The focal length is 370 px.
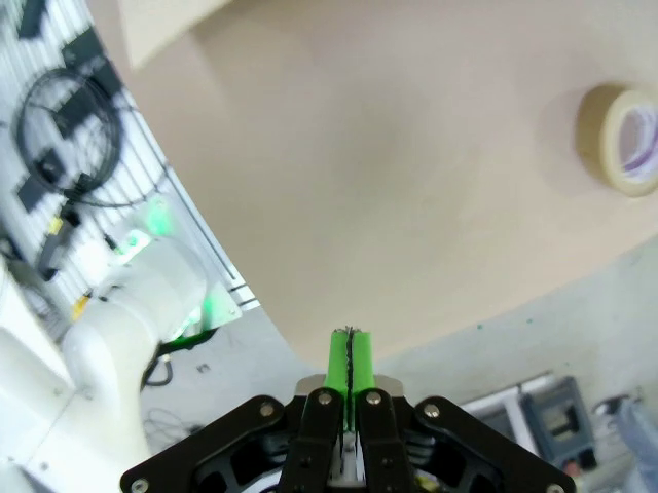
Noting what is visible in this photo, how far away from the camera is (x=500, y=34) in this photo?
10.93 inches

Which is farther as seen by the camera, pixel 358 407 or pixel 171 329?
pixel 171 329

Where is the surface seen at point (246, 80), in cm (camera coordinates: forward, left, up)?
(31.4, 7.8, 16.2)

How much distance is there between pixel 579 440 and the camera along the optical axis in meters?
1.271

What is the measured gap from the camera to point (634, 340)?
142.2cm

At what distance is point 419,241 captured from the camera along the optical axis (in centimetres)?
37.4

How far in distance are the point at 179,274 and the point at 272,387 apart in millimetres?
1288

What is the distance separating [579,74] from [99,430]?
1.955 feet

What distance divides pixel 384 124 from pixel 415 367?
4.519 feet

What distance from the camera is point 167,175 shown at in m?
0.509

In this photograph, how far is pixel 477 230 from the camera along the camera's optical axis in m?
0.364

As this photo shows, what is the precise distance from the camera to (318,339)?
1.424 feet

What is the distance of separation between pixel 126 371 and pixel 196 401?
159.1 cm

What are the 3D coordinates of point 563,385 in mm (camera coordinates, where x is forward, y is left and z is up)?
(1540, -1185, -661)

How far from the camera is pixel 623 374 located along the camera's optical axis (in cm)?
152.1

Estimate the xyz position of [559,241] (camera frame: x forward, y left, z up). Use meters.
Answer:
(0.363, -0.258, 0.015)

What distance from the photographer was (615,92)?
0.252 m

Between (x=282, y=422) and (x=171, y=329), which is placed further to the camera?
(x=171, y=329)

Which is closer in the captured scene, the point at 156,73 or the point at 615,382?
the point at 156,73

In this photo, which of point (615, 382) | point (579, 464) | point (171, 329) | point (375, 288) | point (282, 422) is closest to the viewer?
point (282, 422)

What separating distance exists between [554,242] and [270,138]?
1.061 feet

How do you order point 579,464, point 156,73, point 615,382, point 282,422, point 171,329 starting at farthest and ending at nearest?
point 615,382 > point 579,464 > point 171,329 > point 156,73 > point 282,422

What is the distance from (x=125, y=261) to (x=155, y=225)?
0.082 meters
